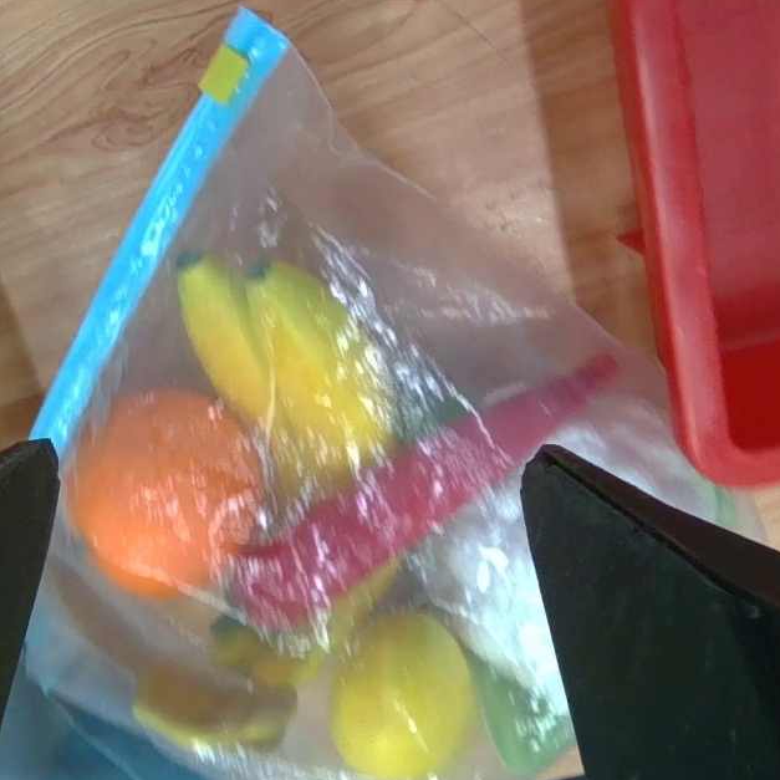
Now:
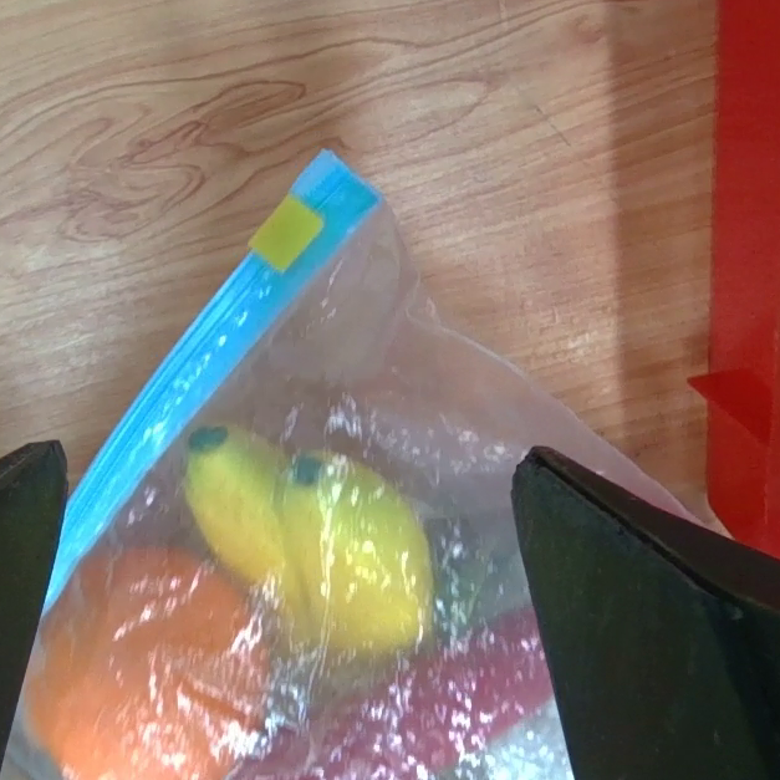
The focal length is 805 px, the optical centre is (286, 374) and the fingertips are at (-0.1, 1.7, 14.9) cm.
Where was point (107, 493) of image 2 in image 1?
[116, 307]
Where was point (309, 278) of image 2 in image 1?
[244, 110]
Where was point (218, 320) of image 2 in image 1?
[184, 155]
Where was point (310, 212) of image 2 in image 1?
[239, 56]
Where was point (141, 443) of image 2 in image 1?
[138, 263]
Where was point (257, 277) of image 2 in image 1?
[208, 114]
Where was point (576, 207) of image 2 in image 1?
[502, 95]
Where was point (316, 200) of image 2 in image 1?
[243, 48]
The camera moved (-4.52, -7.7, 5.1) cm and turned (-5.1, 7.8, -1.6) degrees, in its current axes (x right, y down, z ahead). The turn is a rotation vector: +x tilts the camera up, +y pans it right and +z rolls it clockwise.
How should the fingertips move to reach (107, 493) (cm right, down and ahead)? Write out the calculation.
In image 1: (116, 307)
Lens distortion: small
Corrected for the turn = (116, 307) rotated by (5.1, -7.8, 1.6) degrees = (-2, 223)
Disparity in y = 223 - 493 = -270 px
Pixels from centre = 223 - 374 = -151 px
Depth = (focal length × move down - pixels from centre × move ahead) / disparity = (805 × (-7.7) - (-151) × 5.1) / (-270) = (-6198.5 - (-770.1)) / (-270) = -5428.4 / (-270) = 20.1 cm
Right of the camera = (x - centre x) × depth / focal length = (107 - 286) × 20.1 / 805 = -4.5 cm
Down from the camera = (y - centre y) × depth / focal length = (493 - 374) × 20.1 / 805 = 3.0 cm
From the fingertips = (right, down, depth) - fingertips = (-4.5, 3.0, 20.1) - (-0.1, 1.7, 14.9) = (-4.4, 1.3, 5.2) cm
Between the fingers? no
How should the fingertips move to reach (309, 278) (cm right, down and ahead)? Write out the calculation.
In image 1: (244, 110)
Lens distortion: small
Corrected for the turn = (244, 110) rotated by (5.1, -7.8, 1.6) degrees = (138, 20)
Disparity in y = 20 - 278 = -258 px
Pixels from centre = 20 - 374 = -354 px
Depth = (focal length × move down - pixels from centre × move ahead) / disparity = (805 × (-7.7) - (-354) × 5.1) / (-258) = (-6198.5 - (-1805.4)) / (-258) = -4393.1 / (-258) = 17.0 cm
Right of the camera = (x - centre x) × depth / focal length = (309 - 286) × 17.0 / 805 = 0.5 cm
Down from the camera = (y - centre y) × depth / focal length = (278 - 374) × 17.0 / 805 = -2.0 cm
From the fingertips = (right, down, depth) - fingertips = (0.5, -2.0, 17.0) - (-0.1, 1.7, 14.9) = (0.6, -3.7, 2.1) cm
Between the fingers? no
